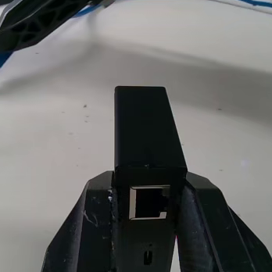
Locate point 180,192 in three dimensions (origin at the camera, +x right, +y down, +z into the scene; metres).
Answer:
(0.012, 0.016, 0.086)

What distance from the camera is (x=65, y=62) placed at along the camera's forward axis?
0.238 m

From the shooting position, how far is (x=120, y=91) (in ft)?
0.378

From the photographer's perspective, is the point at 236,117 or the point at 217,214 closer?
the point at 217,214

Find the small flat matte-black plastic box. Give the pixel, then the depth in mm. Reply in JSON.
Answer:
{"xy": [145, 142], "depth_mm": 91}

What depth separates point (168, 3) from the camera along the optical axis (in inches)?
13.14

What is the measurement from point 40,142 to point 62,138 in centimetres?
1.3

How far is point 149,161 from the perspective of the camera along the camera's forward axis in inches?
3.27

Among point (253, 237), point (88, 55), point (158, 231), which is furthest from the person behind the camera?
point (88, 55)

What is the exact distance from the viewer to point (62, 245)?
0.214ft

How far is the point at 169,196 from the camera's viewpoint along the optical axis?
0.282ft

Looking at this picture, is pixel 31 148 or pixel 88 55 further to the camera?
pixel 88 55

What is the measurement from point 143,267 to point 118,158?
4.0 cm

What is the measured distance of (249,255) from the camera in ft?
0.209

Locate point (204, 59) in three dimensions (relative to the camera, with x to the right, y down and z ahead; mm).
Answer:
(57, -63, 265)

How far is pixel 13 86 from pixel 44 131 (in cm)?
5.0

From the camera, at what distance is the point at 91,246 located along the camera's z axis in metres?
0.063
